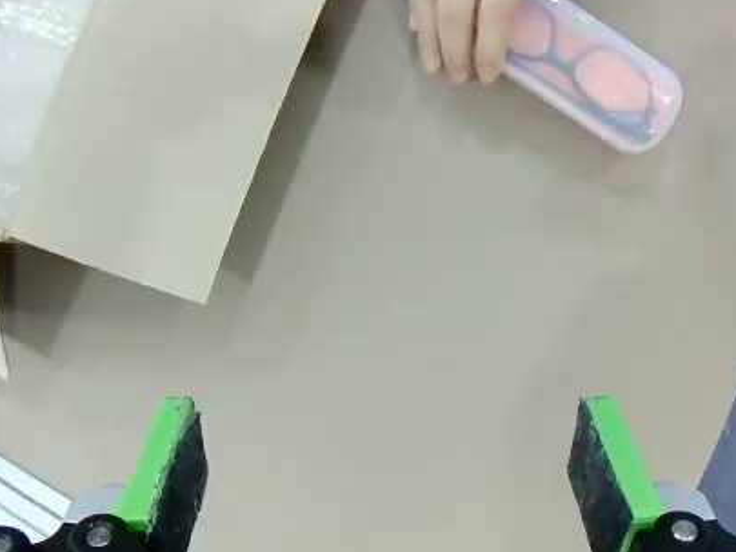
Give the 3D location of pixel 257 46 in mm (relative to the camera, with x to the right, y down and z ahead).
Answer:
(-63, -130, 357)

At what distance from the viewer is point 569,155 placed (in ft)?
1.346

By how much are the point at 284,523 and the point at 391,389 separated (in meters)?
0.131

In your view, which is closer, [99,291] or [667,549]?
[667,549]

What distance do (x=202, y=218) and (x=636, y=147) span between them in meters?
0.253

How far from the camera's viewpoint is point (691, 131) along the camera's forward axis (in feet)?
1.269

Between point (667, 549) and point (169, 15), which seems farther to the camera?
point (169, 15)

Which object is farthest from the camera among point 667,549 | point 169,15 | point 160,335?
point 160,335

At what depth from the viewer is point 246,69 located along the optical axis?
1.172 feet

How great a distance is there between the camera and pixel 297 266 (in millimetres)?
462

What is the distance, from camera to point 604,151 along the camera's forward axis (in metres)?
0.404

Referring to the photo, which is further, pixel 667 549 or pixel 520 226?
pixel 520 226

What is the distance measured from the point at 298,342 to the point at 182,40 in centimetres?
21.9

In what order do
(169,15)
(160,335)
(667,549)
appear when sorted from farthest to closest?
(160,335), (169,15), (667,549)

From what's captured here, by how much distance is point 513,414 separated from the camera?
413 mm

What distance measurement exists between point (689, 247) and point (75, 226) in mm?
365

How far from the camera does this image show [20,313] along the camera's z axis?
512 mm

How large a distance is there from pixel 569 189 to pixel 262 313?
22.8 cm

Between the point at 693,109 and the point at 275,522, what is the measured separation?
407 millimetres

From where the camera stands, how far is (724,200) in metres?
0.379

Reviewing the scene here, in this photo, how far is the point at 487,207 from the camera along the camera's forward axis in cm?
42.4

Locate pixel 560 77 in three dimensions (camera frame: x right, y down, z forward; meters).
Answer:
(0.110, -0.114, 0.359)

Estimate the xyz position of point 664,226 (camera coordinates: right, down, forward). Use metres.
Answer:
(0.187, -0.031, 0.390)
